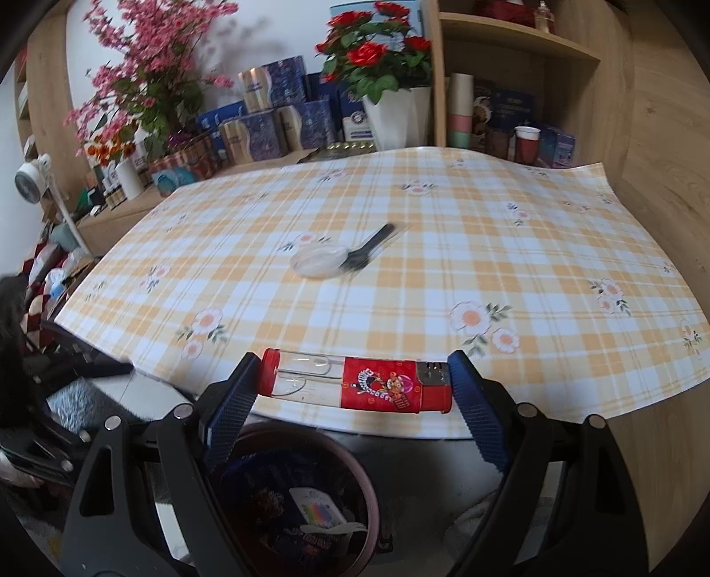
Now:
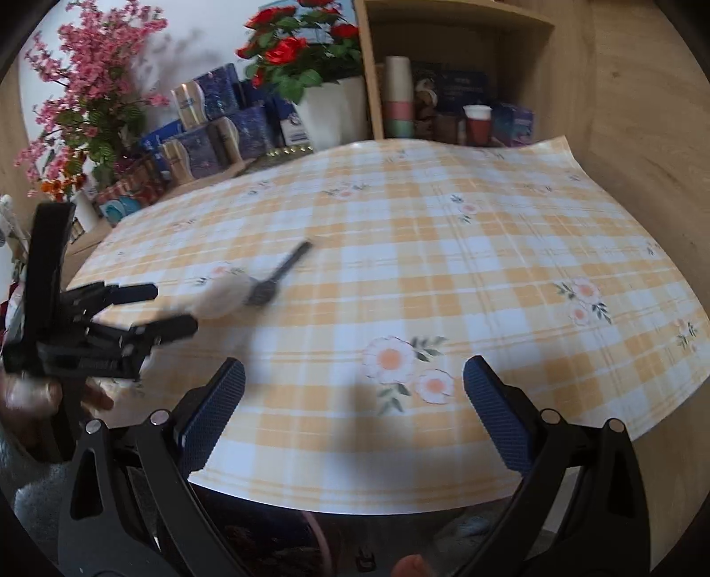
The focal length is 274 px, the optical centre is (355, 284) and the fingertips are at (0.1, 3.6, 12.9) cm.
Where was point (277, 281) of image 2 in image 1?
[368, 251]
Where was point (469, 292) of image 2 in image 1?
[526, 277]
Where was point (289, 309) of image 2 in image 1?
[382, 274]
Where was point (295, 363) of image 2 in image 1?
[393, 315]
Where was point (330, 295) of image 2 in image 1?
[418, 267]
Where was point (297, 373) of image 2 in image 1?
[396, 323]
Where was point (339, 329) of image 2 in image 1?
[429, 293]
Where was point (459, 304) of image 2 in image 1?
[519, 285]
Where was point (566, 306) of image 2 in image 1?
[596, 297]
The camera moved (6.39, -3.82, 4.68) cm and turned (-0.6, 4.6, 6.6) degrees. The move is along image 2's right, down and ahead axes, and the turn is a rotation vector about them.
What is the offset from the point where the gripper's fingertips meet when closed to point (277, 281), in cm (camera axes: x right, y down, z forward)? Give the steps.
In image 1: (368, 251)
Lens distortion: small
Without the rotation = (368, 251) rotated by (0.6, -4.6, -6.6) degrees = (342, 248)
Parallax in x = 342 - 277 = 65 px
Pixels from centre = 342 - 355 = -13 px
Depth = (focal length * move right - pixels from centre * move ahead) / parallax = (274 * 6.39 - (-13) * 4.68) / 65 = (1750.86 - (-60.84)) / 65 = 1811.7 / 65 = 27.9 cm
Right of the camera ~ -8.2 cm
Down from the camera ~ -0.3 cm
Offset = (right, down, depth) - fingertips = (-8.2, -0.3, 27.9) - (0.1, 3.6, 12.9) = (-8.3, -3.9, 15.0) cm
Between the fingers? no
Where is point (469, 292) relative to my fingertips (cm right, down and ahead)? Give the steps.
In image 1: (526, 277)
Lens distortion: too large to triangulate
Estimated depth ~ 22.8 cm
Right of the camera ~ 10.1 cm
Down from the camera ~ 0.7 cm
Offset = (right, down, depth) - fingertips = (10.1, 0.7, 22.8) - (0.1, 3.6, 12.9) = (10.0, -2.9, 9.9) cm
Between the fingers? no
